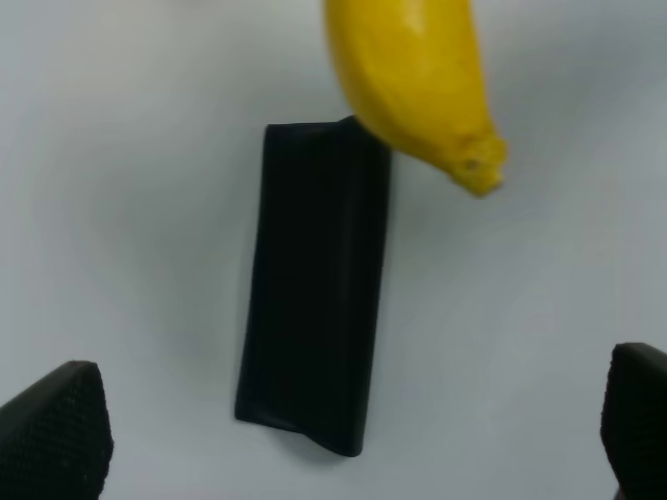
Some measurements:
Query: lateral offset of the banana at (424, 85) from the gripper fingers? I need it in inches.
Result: Right by 0.8 inches
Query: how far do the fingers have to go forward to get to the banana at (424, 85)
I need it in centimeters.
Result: 7.7 centimeters
